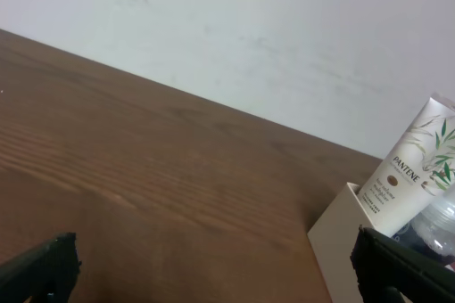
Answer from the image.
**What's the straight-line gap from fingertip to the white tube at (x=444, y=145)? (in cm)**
25.7

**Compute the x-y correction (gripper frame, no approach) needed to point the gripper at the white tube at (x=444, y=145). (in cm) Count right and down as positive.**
(20.4, 3.9)

